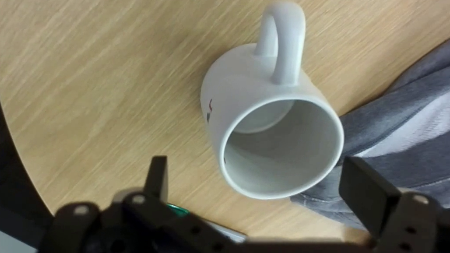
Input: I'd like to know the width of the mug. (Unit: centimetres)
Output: 8.0cm or so.
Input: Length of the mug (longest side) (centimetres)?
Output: 13.1cm or so.
